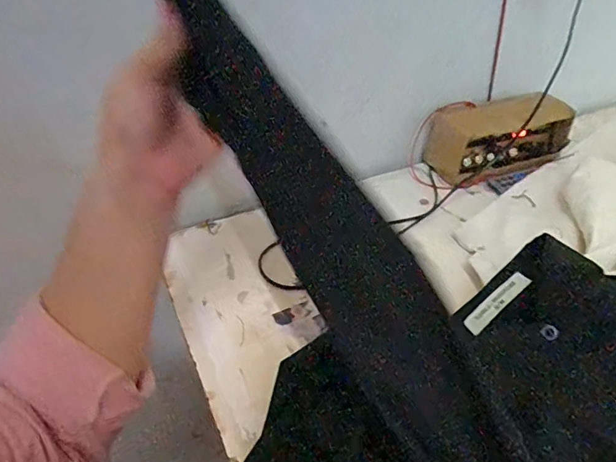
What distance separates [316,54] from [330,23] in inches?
1.10

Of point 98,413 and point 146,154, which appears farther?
point 98,413

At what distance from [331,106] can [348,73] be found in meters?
0.04

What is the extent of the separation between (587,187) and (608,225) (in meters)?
0.07

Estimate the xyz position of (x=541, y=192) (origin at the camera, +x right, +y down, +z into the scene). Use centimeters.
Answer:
(29.0, -4.8, 58.2)

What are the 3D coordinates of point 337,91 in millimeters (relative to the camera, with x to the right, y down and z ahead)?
(29, -138, 466)

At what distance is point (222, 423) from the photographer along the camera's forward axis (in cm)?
37.2

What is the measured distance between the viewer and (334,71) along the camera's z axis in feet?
1.44

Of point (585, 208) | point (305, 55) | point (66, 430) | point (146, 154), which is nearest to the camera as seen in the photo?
point (146, 154)

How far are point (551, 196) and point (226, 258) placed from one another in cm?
40.2

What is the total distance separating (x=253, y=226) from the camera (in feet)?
1.77

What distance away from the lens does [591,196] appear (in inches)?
20.29

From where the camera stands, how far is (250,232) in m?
0.53

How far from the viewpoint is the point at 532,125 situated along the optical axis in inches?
23.99

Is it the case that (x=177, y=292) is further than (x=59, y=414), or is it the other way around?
(x=177, y=292)

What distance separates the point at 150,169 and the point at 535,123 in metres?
0.51

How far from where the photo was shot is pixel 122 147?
25.6cm

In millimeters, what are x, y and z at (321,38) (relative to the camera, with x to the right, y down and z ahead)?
(11, -158, 387)

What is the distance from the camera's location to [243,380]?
406mm

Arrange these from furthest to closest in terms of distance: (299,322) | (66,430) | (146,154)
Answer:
(299,322) > (66,430) > (146,154)

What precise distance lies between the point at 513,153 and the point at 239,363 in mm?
444

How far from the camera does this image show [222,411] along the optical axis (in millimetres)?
380

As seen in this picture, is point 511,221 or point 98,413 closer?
point 98,413
